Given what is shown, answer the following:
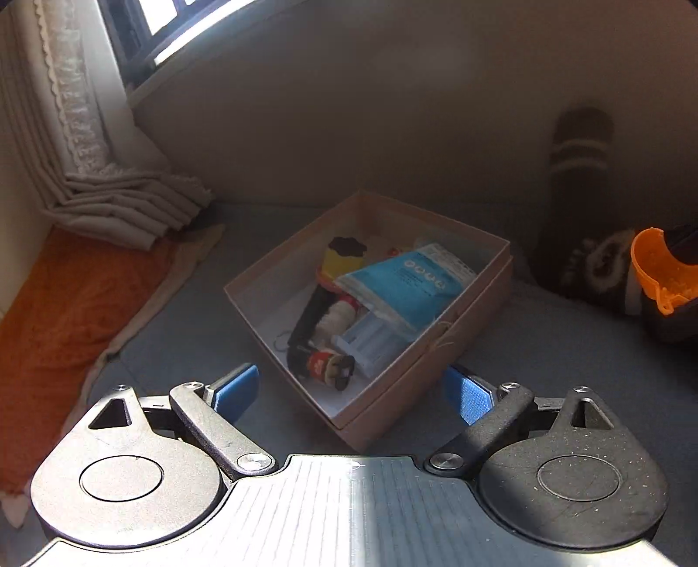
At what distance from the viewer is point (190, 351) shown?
33.9cm

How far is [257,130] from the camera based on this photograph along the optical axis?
0.43m

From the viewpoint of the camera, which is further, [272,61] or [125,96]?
[125,96]

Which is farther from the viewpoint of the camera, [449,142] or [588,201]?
[449,142]

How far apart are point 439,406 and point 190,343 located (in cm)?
28.4

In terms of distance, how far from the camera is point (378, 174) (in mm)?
400

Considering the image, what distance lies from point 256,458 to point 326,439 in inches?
7.06

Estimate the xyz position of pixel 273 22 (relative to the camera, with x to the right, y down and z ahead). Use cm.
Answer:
(-8.9, -31.8, 28.4)

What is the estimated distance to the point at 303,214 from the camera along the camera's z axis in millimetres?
470

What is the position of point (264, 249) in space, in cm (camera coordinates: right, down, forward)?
(-11.6, -5.4, 43.8)

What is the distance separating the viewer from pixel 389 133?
0.35 m

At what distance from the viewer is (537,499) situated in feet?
0.14

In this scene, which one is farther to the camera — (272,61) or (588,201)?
(272,61)

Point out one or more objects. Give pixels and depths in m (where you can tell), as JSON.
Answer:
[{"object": "blue packet", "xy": [405, 287], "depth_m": 0.235}, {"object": "orange pumpkin-shaped cup", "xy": [655, 271]}, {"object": "brown striped sock", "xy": [575, 174], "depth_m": 0.224}, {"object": "orange blanket", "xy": [57, 305]}, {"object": "open pink box", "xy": [415, 392], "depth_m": 0.217}]

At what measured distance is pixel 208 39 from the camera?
325mm

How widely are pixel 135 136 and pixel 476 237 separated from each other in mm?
659

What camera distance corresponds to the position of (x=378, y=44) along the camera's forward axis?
0.894ft

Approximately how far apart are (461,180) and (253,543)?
15.19 inches
